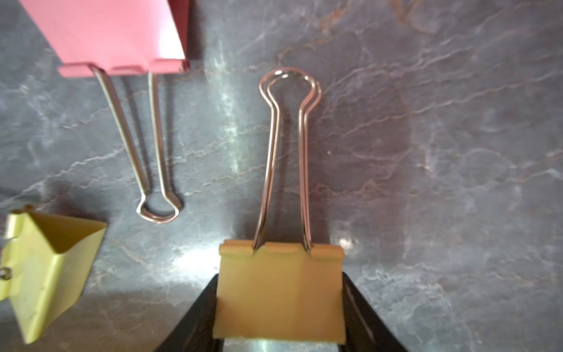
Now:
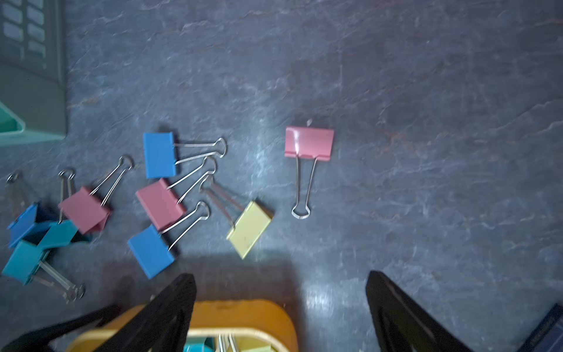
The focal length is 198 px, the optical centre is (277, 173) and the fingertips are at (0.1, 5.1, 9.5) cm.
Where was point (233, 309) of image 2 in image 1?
out of view
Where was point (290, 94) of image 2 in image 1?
out of view
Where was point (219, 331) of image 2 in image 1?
out of view
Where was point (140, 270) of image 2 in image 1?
out of view
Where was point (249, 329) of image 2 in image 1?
out of view
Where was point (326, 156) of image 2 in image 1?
[171, 61]
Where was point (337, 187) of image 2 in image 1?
[231, 140]
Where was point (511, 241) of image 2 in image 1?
out of view
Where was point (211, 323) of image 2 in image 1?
out of view
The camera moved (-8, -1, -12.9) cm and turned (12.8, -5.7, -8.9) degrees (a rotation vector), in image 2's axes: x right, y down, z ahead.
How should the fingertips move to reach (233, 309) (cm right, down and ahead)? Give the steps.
Same point in image 1: out of view, so can't triangulate
Estimated depth ~ 21.5 cm
Right of the camera ~ -4.8 cm
Down from the camera ~ 13.8 cm
From the fingertips = (right, down, depth) - fingertips = (-4.8, 13.8, 21.5) - (0.1, 5.1, 9.5) = (-4.9, 8.7, 12.0) cm
Is that point where the fingertips would close? no
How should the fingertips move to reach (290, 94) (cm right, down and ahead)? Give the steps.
Same point in image 1: out of view, so can't triangulate
Estimated depth ~ 23.5 cm
Right of the camera ~ 1.5 cm
Down from the camera ~ -8.8 cm
From the fingertips = (right, down, depth) - fingertips = (1.5, -8.8, 23.5) - (0.1, 5.1, 9.5) = (1.4, -13.9, 14.0) cm
Is that point where the fingertips would close? no
